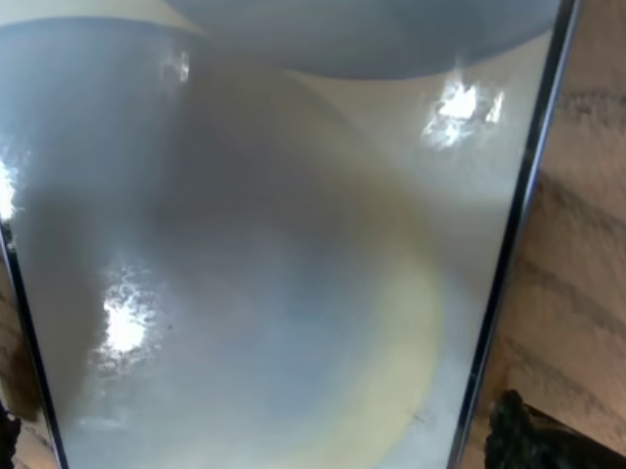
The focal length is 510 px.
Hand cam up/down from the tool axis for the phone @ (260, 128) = Up
